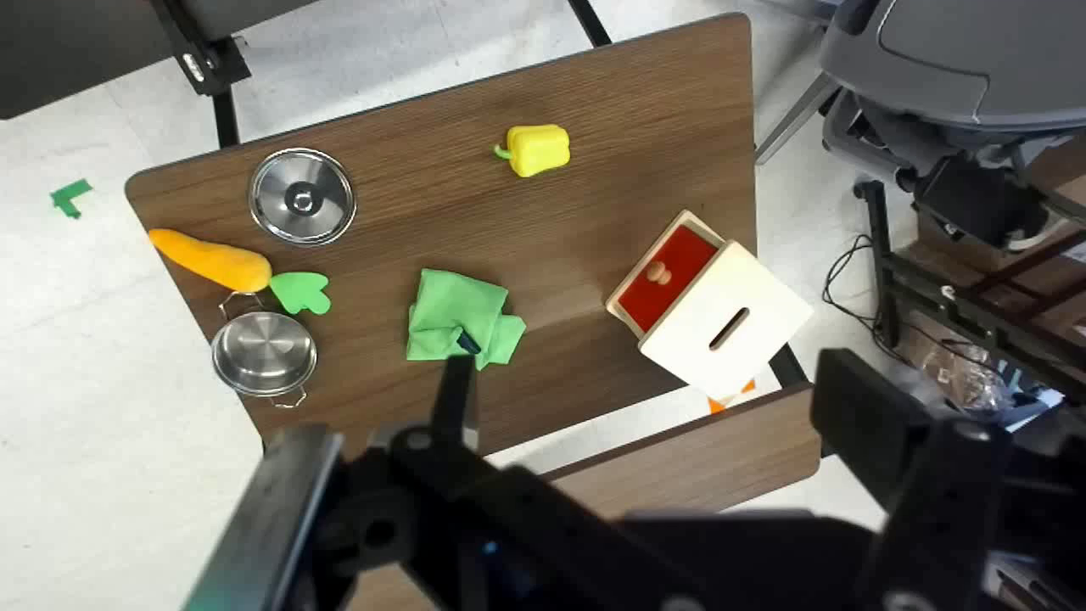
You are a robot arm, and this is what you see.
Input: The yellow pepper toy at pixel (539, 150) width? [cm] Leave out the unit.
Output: 4.7
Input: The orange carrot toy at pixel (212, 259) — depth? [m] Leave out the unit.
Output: 0.573
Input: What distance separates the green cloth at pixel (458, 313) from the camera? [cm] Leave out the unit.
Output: 64.4
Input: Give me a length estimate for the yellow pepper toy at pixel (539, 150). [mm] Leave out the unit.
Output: 73
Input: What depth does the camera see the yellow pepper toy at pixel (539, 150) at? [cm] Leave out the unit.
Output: 59.3
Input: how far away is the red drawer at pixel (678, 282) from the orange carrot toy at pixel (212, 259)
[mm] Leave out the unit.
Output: 457
